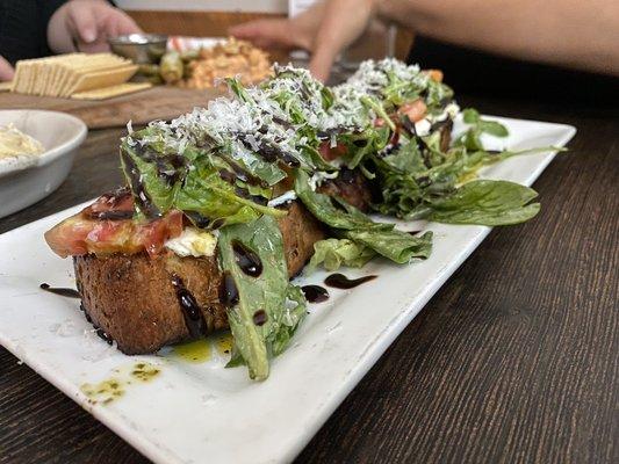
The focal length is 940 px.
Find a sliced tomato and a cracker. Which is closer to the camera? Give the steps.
Sliced tomato: pixel (112, 231), depth ≈ 33.2 cm
Cracker: pixel (112, 91), depth ≈ 71.5 cm
Compare the depths: 33.2 < 71.5
Closer: sliced tomato
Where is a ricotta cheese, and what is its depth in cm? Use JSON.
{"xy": [193, 243], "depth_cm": 33.5}
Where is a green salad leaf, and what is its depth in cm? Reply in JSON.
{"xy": [260, 295], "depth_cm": 33.3}
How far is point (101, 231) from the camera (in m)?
0.33
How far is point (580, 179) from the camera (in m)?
0.49
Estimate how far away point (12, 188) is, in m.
0.44
